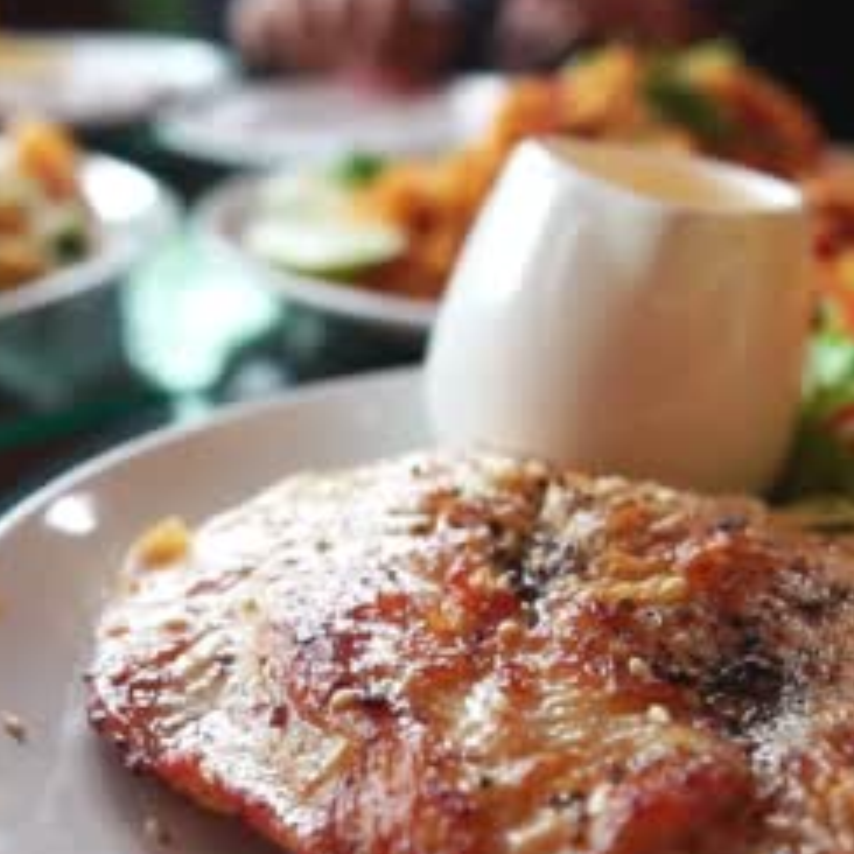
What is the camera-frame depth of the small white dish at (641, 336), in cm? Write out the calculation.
Opposite edges: (445, 285), (807, 353)
True size across the line of sight ≈ 5.5 cm
Size in pixels = √((807 − 445)² + (353 − 285)²) = 368 px
Focal length ≈ 2050 px
Distance = focal length × true size / size in pixels = 2050 × 5.5 / 368 = 30.6 cm
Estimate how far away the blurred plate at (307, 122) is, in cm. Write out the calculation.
Opposite edges: (151, 128), (492, 111)
True size across the line of sight ≈ 10.5 cm
Size in pixels = √((492 − 151)² + (128 − 111)²) = 341 px
Distance = focal length × true size / size in pixels = 2050 × 10.5 / 341 = 63.1 cm
